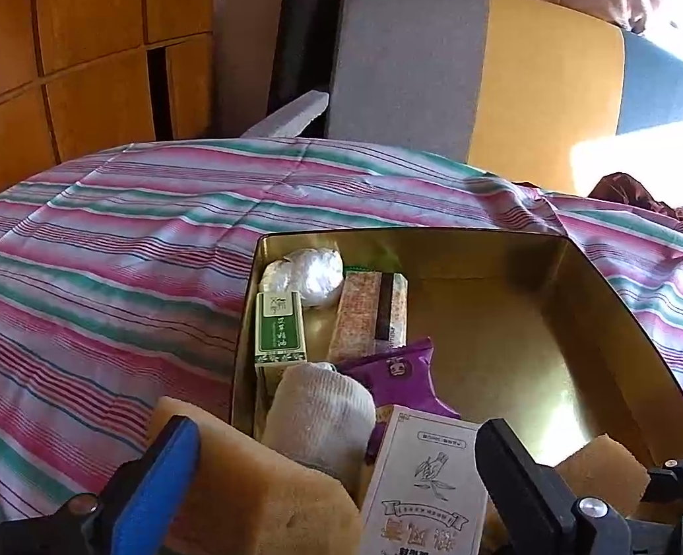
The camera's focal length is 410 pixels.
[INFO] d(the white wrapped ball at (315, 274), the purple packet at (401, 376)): 11 cm.
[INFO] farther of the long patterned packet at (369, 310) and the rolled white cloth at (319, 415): The long patterned packet.
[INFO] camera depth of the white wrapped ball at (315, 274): 31 cm.
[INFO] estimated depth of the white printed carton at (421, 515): 14 cm.
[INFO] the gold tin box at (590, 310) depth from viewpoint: 30 cm.
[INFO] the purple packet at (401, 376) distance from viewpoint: 23 cm.
